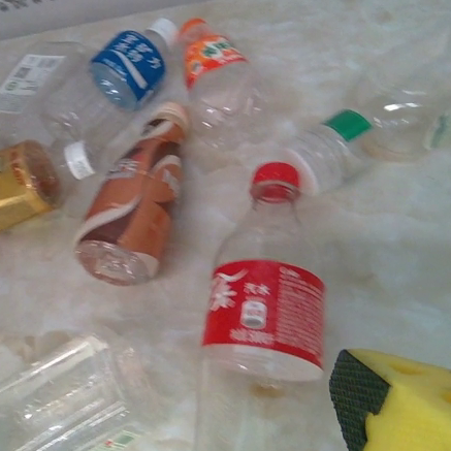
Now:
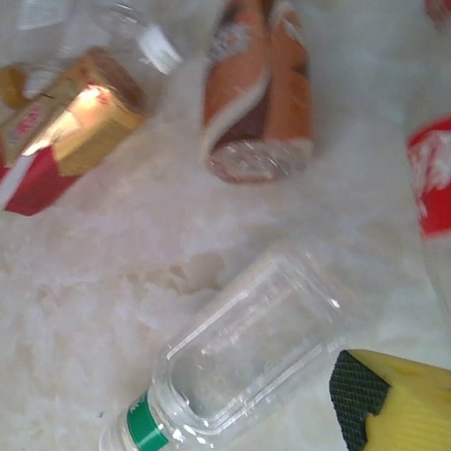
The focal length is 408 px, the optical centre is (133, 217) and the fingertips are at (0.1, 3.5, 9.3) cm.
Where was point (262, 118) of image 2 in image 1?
[122, 229]
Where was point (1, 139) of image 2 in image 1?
out of view
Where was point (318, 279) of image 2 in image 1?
[126, 370]
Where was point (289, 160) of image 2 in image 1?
[135, 269]
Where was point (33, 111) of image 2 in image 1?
out of view
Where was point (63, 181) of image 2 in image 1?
out of view
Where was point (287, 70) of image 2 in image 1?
[152, 202]
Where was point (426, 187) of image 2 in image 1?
[208, 311]
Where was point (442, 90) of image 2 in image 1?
[235, 246]
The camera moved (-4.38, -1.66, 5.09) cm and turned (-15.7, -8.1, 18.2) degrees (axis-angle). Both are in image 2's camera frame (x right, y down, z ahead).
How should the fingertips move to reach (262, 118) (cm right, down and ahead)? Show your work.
In image 1: (122, 229)
Lens distortion: small
Corrected for the turn = (122, 229) rotated by (15.7, 8.1, -18.2) degrees = (166, 110)
Parallax in x = 166 - 262 = -96 px
Pixels from centre = 166 - 133 = 33 px
Depth = (focal length * move right - pixels from centre * move ahead) / parallax = (408 * (-4.38) - 33 * 5.09) / (-96) = (-1787.04 - 167.97) / (-96) = -1955.01 / (-96) = 20.4 cm
Right of the camera = (x - centre x) * depth / focal length = (262 - 133) * 20.4 / 408 = 6.5 cm
Down from the camera = (y - centre y) * depth / focal length = (118 - 217) * 20.4 / 408 = -5.0 cm
Offset = (right, down, depth) - fingertips = (6.5, -5.0, 20.4) - (0.1, 3.5, 9.3) = (6.4, -8.5, 11.1) cm
Between the fingers? no
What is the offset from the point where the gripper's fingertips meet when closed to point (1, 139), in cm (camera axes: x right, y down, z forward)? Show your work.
In image 1: out of view, so can't triangulate
Estimated depth ≈ 31.2 cm
Right of the camera = (x - centre x) * depth / focal length = (1 - 133) * 31.2 / 408 = -10.1 cm
Down from the camera = (y - centre y) * depth / focal length = (139 - 217) * 31.2 / 408 = -6.0 cm
Offset = (right, down, depth) - fingertips = (-10.1, -6.0, 31.2) - (0.1, 3.5, 9.3) = (-10.2, -9.5, 21.9) cm
Between the fingers? no
